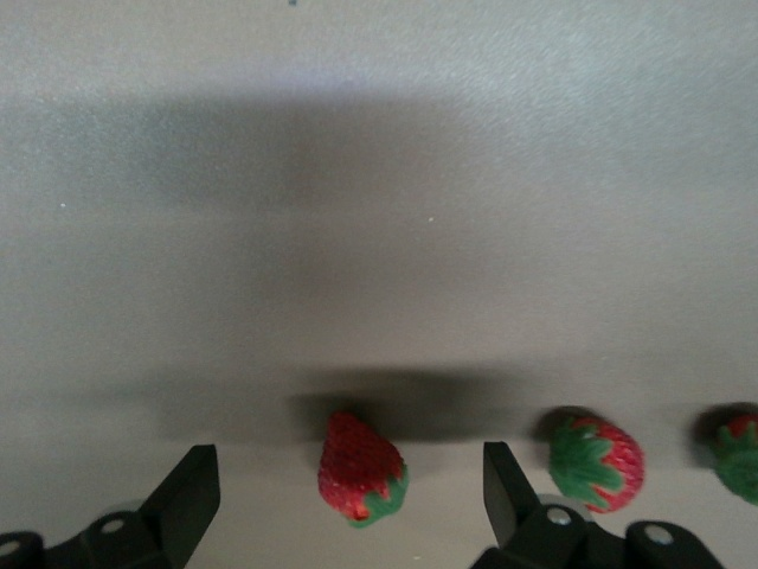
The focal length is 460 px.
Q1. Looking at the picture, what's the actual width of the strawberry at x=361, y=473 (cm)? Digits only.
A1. 3.3

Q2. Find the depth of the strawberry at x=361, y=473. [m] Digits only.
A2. 0.152

